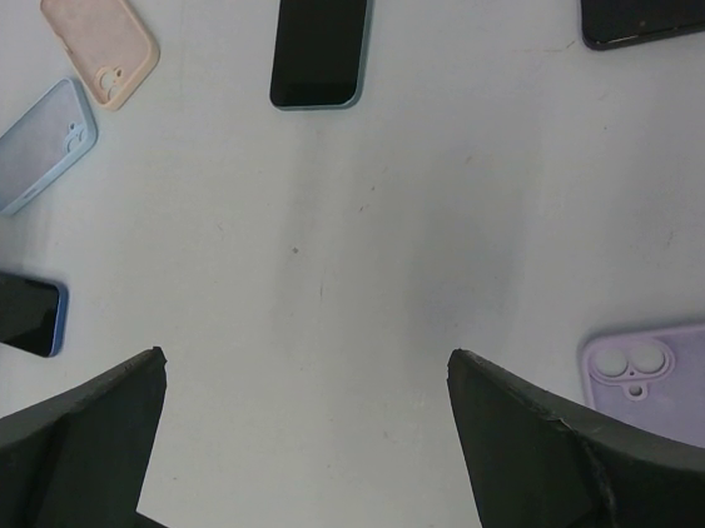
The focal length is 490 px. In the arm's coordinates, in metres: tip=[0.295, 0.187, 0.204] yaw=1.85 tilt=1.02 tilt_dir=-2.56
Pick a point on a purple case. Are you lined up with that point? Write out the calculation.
Purple case: pixel (656, 394)
Spot straight below the gripper: (436, 344)
Offset right in the image ≈ 0.119 m
Offset up in the image ≈ -0.028 m
Image right, in the arm's axes = (cos(yaw), sin(yaw)) = (cos(1.85), sin(1.85)) = (-0.276, 0.961)
Image up, in the arm's axes = (-sin(yaw), cos(yaw)) = (-0.961, -0.276)
Move = offset right · image right + offset up · image up = 0.119 · (-0.276, 0.961) + (-0.028) · (-0.961, -0.276) = (-0.006, 0.122) m
Target = tip + move = (0.295, 0.187) + (-0.006, 0.122) = (0.289, 0.309) m
Length of the move = √((-0.006)² + 0.122²) = 0.122 m
Lined up (within 0.02 m)? 0.122 ≥ 0.02, so no
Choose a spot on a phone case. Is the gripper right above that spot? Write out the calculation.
Phone case: pixel (51, 137)
Spot straight below the gripper: (436, 344)
Offset right in the image ≈ -0.356 m
Offset up in the image ≈ 0.199 m
Image right, in the arm's axes = (cos(yaw), sin(yaw)) = (cos(1.85), sin(1.85)) = (-0.276, 0.961)
Image up, in the arm's axes = (-sin(yaw), cos(yaw)) = (-0.961, -0.276)
Move = offset right · image right + offset up · image up = -0.356 · (-0.276, 0.961) + 0.199 · (-0.961, -0.276) = (-0.093, -0.397) m
Target = tip + move = (0.295, 0.187) + (-0.093, -0.397) = (0.202, -0.210) m
Length of the move = √((-0.093)² + (-0.397)²) = 0.408 m
Lined up (within 0.02 m)? 0.408 ≥ 0.02, so no
